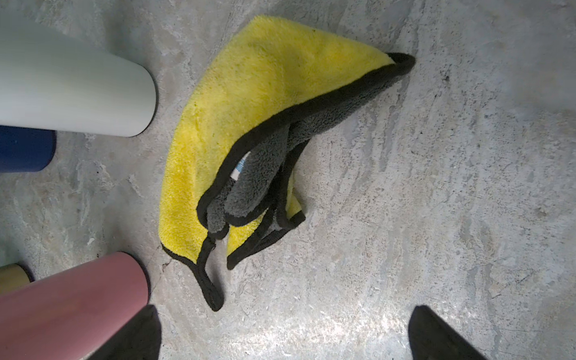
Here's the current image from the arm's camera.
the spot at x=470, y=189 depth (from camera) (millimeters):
186
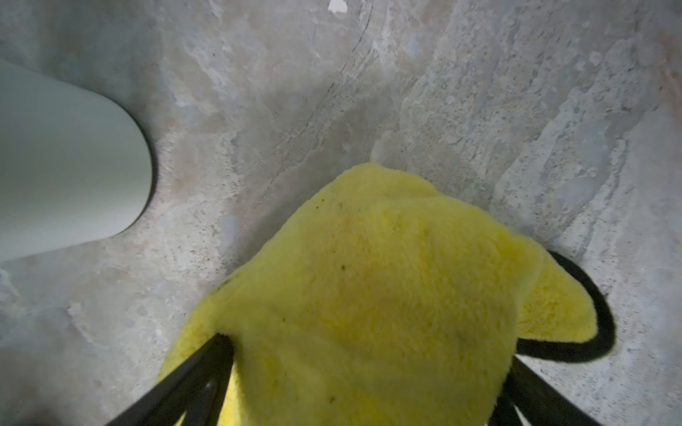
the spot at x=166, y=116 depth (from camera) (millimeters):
113
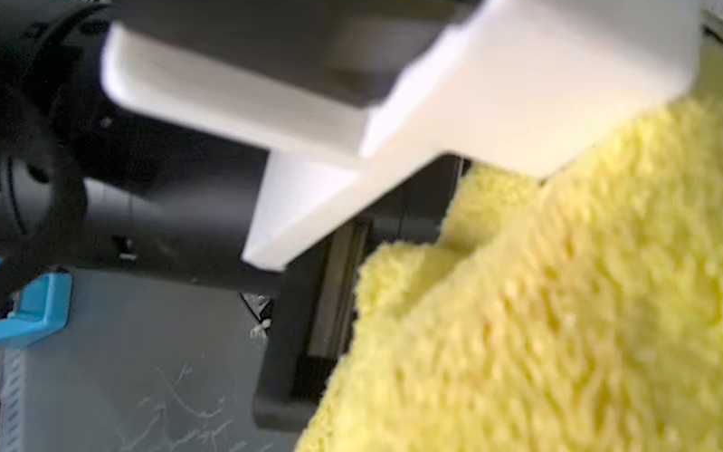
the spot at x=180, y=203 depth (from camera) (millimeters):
132
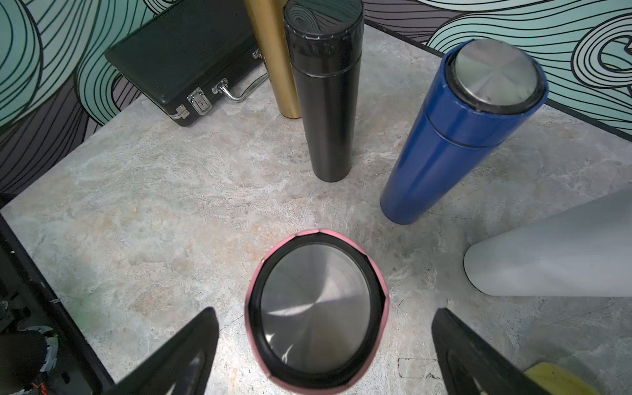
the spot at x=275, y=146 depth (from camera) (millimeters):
394
